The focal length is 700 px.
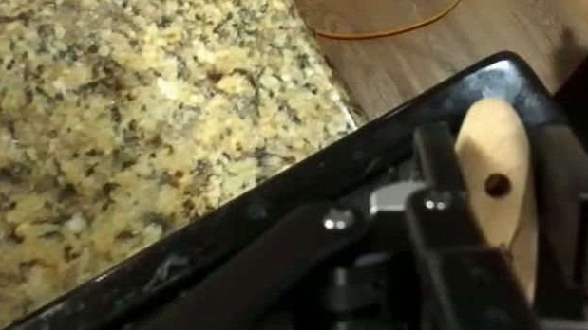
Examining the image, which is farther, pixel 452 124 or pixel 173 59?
pixel 173 59

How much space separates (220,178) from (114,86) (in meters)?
0.074

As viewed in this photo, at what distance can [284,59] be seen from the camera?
0.366 m

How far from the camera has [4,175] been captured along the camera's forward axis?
0.360 metres

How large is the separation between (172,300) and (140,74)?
5.30 inches

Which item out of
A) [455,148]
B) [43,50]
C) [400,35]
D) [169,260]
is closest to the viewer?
[455,148]

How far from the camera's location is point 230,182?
0.352 m

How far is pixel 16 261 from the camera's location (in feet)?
1.145

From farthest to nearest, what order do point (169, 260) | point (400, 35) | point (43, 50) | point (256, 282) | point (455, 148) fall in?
1. point (400, 35)
2. point (43, 50)
3. point (169, 260)
4. point (455, 148)
5. point (256, 282)

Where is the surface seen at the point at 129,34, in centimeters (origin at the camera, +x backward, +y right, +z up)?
(-37.4, -8.6, 6.9)

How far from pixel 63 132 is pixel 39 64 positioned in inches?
1.56

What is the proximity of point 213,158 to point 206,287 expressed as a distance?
0.250 m

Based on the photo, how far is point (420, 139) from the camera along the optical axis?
163mm

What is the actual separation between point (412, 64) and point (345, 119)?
3.145 ft

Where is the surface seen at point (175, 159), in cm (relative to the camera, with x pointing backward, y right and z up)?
(-35.6, -5.8, 0.3)

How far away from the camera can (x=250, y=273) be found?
11.0 centimetres

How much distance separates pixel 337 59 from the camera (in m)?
1.284

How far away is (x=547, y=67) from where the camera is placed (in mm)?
1264

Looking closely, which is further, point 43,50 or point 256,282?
point 43,50

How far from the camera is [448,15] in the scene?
4.266ft

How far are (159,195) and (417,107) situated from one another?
13.7cm

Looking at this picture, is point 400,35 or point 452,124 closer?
point 452,124

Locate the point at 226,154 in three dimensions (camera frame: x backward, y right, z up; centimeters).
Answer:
(-35.5, -3.3, 0.6)
